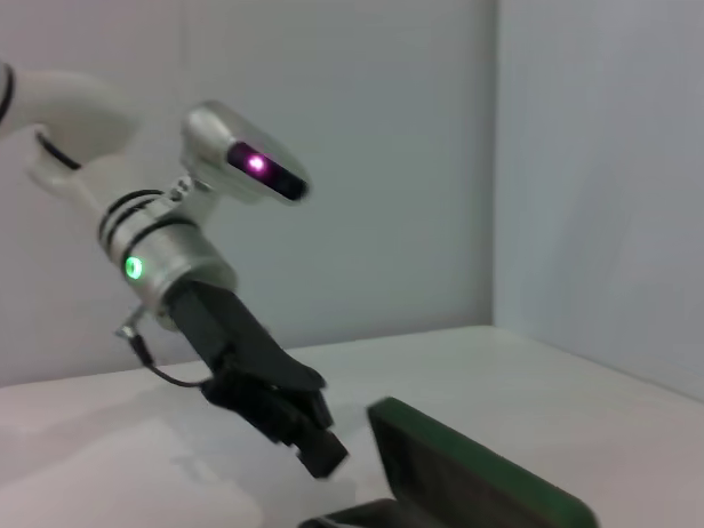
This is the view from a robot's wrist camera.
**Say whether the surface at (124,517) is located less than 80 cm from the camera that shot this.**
yes

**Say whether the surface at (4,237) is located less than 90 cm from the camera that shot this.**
yes

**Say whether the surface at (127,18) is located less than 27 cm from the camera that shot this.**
no

